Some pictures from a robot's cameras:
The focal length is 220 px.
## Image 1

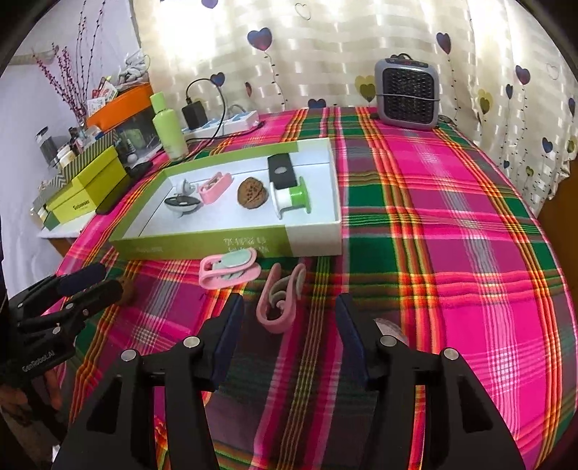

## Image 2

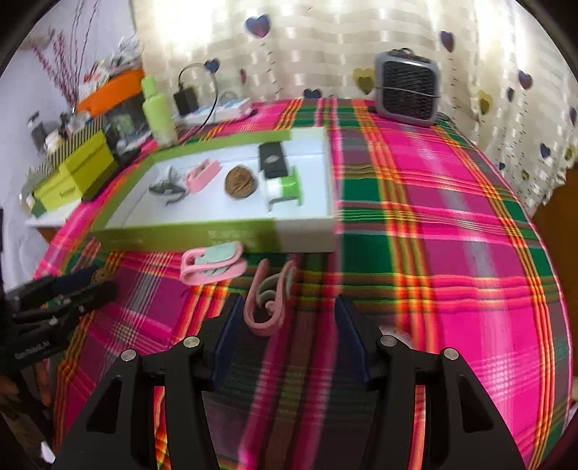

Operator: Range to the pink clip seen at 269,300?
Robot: roughly 12.8 centimetres
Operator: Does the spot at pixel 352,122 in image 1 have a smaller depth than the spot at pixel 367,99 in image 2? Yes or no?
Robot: yes
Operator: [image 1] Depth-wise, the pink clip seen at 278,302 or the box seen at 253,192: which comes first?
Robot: the pink clip
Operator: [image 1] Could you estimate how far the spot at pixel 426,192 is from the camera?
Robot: roughly 19.9 centimetres
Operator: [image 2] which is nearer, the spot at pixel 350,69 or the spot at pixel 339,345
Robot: the spot at pixel 339,345
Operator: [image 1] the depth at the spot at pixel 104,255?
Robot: roughly 23.8 centimetres
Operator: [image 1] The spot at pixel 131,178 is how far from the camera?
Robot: roughly 37.4 centimetres
